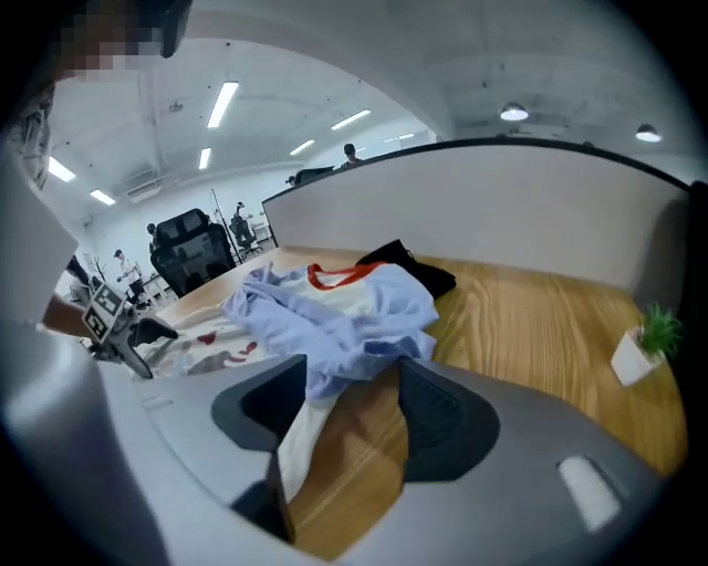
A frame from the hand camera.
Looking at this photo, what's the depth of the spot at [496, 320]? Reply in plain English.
That's 17.9 centimetres.
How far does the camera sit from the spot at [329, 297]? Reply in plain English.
29.4 centimetres or so.
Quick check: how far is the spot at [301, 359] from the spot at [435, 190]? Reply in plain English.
It's about 35.7 centimetres.
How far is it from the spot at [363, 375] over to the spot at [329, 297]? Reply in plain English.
I get 16.8 centimetres.
